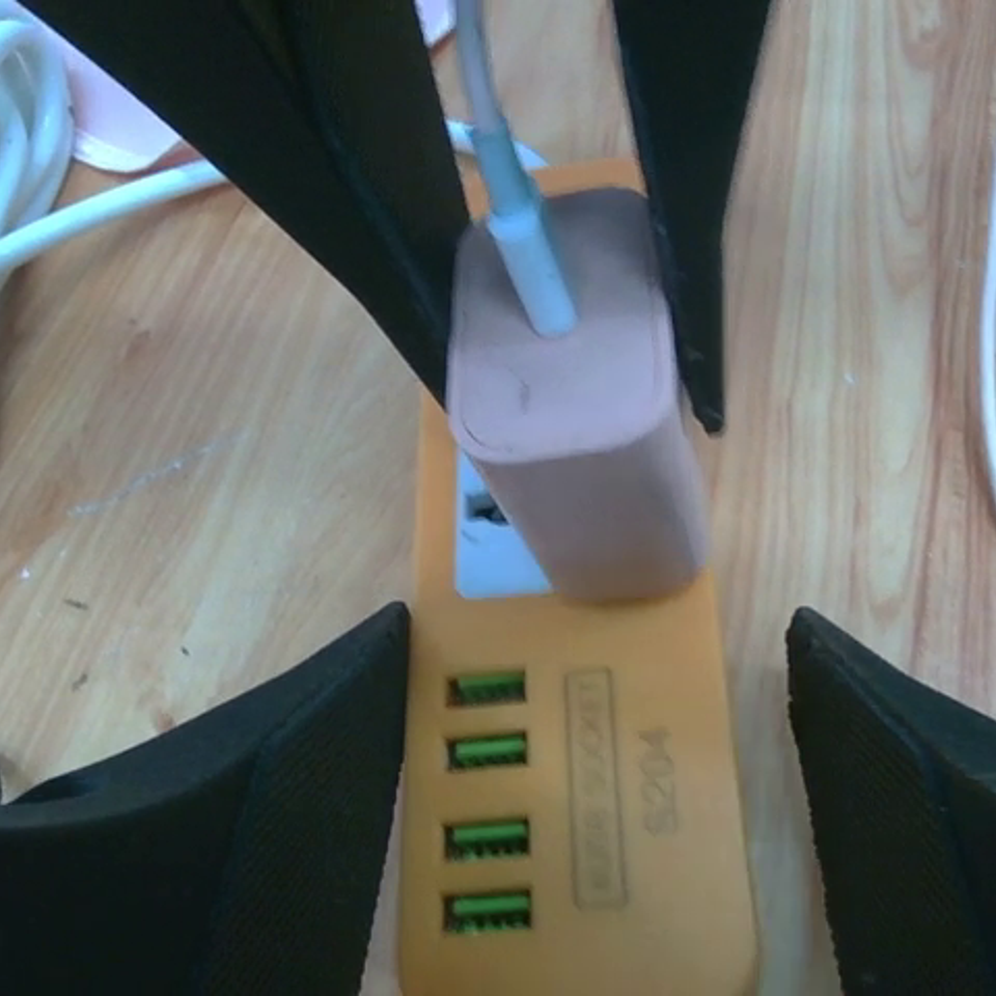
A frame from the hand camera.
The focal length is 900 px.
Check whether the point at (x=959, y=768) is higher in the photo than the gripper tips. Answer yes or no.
No
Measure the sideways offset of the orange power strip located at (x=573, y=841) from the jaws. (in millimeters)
left 3
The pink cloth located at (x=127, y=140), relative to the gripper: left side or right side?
left
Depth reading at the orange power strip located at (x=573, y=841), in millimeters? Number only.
121
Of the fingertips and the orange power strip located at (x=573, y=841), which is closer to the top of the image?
The fingertips
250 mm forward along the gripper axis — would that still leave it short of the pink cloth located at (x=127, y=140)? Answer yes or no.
No
